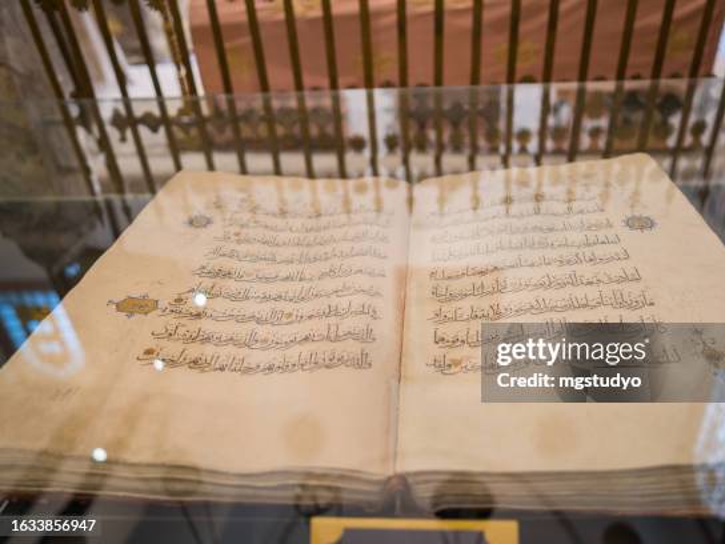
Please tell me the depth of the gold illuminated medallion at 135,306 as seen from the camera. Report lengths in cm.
78.2cm

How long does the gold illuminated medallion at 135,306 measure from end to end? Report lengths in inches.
2.0in

